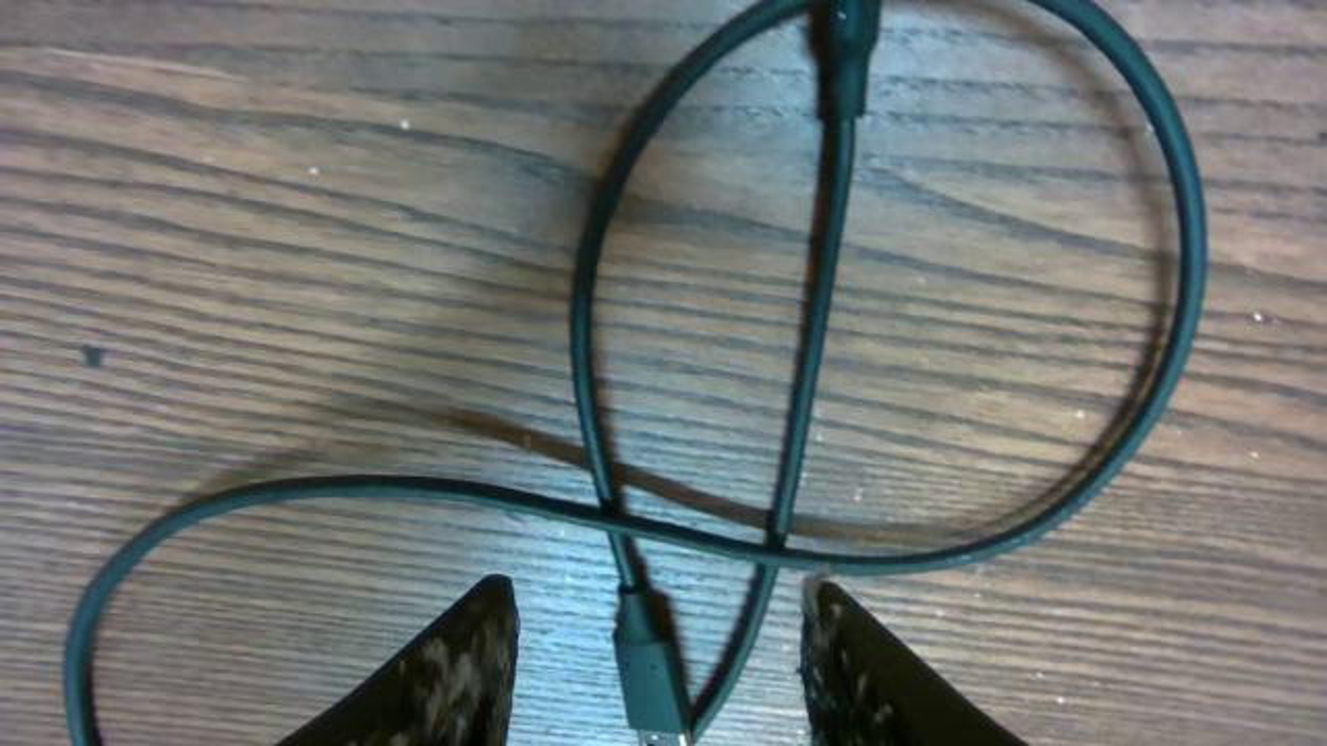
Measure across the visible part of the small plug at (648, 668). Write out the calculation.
Physical size ≈ 1.4 cm
Edges: (620, 674), (681, 662)
Size in pixels = √((681 - 620)² + (674 - 662)²) = 62 px
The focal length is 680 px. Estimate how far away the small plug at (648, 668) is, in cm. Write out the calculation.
Distance from the camera = focal length · physical size / size in pixels = 680 · 1.4 / 62 = 15.4 cm
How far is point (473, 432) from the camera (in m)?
0.140
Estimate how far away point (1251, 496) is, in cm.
14.7
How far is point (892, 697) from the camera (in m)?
0.062
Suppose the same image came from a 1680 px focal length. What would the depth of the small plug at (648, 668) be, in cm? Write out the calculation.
Distance from the camera = focal length · physical size / size in pixels = 1680 · 1.4 / 62 = 37.9 cm
